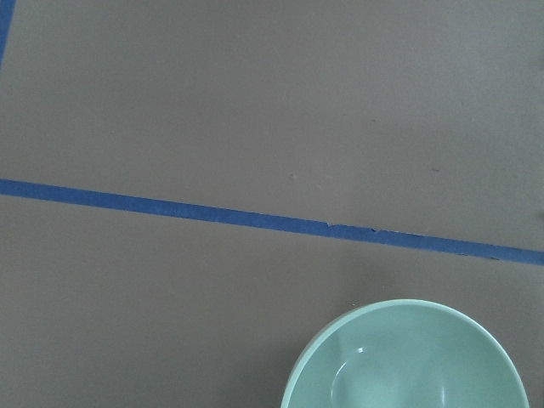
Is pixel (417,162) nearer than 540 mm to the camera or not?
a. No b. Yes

b. Yes

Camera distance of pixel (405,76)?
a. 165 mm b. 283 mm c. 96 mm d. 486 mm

b. 283 mm

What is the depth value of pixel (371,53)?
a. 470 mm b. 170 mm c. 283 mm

c. 283 mm

